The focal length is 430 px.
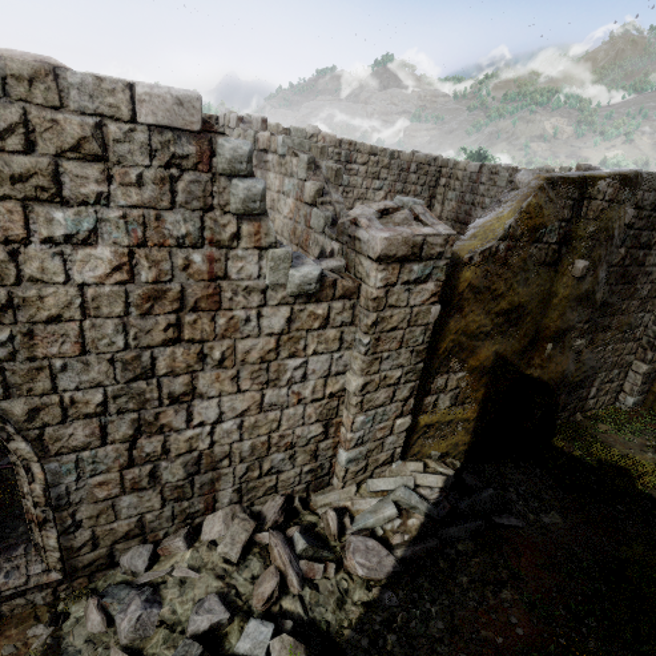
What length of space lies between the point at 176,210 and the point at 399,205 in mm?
3499

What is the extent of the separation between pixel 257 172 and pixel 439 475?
8.25m

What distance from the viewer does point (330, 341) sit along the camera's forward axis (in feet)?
20.7

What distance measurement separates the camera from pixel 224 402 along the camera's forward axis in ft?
19.4

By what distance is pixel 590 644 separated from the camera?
18.2ft

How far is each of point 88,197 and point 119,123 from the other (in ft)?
2.55

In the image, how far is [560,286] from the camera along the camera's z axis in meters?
8.30

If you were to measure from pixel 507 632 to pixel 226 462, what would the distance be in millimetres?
4592

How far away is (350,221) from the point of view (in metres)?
6.27

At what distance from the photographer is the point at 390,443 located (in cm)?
762

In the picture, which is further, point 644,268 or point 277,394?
point 644,268

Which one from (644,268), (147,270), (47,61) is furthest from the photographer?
(644,268)

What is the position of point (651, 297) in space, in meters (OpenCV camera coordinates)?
(8.53, -0.81, 10.75)

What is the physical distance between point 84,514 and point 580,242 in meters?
9.23

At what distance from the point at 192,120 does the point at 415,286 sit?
3.54 m

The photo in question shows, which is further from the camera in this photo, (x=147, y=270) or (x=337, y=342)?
(x=337, y=342)

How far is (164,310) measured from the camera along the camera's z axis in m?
5.09

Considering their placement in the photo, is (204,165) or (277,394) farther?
(277,394)

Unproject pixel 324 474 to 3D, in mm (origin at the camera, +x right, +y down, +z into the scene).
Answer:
(-60, 2568, 7445)

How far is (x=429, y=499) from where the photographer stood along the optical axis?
769 cm

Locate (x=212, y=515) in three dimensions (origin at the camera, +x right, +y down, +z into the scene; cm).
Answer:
(-176, 288, 660)

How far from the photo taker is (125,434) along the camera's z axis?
547cm

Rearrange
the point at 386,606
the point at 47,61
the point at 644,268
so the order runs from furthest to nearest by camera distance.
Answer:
the point at 644,268 > the point at 386,606 > the point at 47,61
